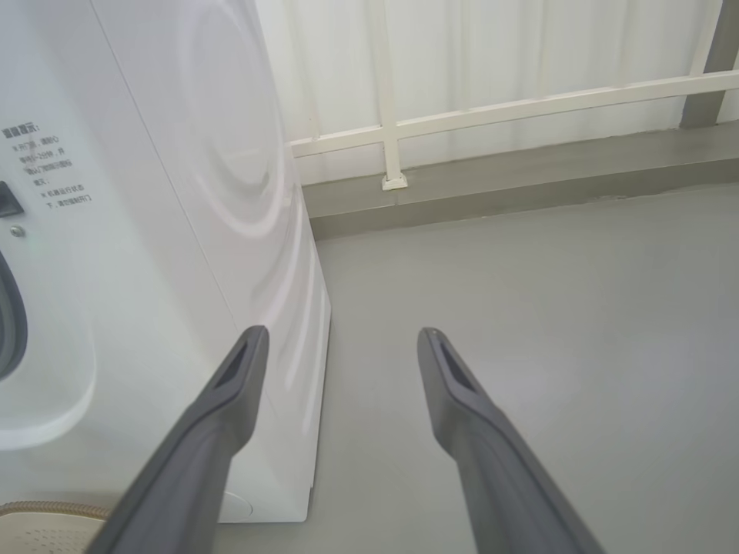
What's the distance to the surface at 139,77 from the camera position?
=> ~22.9 cm
Which object has the greater depth, the surface at 188,438 or the surface at 385,58?
=> The surface at 385,58
What distance is the surface at 253,216 from the camera at?
=> ~40.6 cm
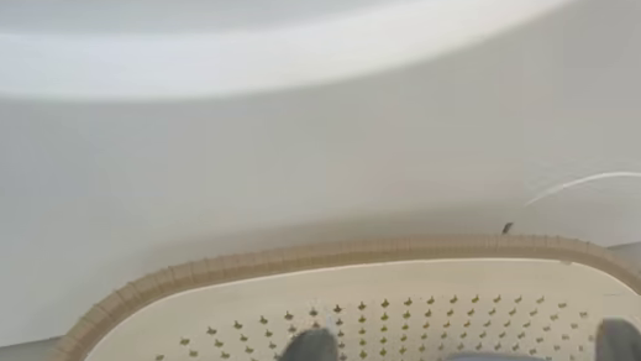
What's the distance to the surface at 392,188 from the camera position?
=> ~29.8 cm
Which object has the greater depth, the surface at 508,160 or the surface at 593,84?
=> The surface at 508,160
What distance is the surface at 383,315 from the camera at?
=> ~33.4 cm
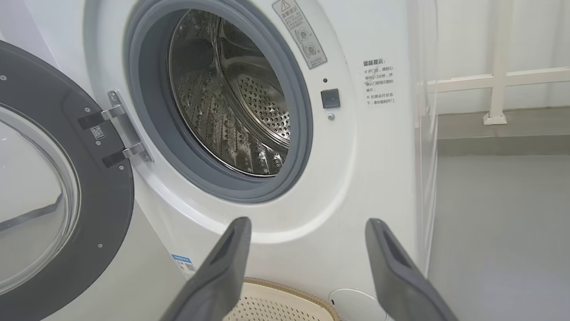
What's the distance to the surface at 523,99 from the camera position?
=> ~111.6 cm
Which object has the greater depth, the surface at 385,257 or the surface at 320,306?
=> The surface at 320,306
What distance is the surface at 41,233 from the camera at?
=> ~47.9 cm
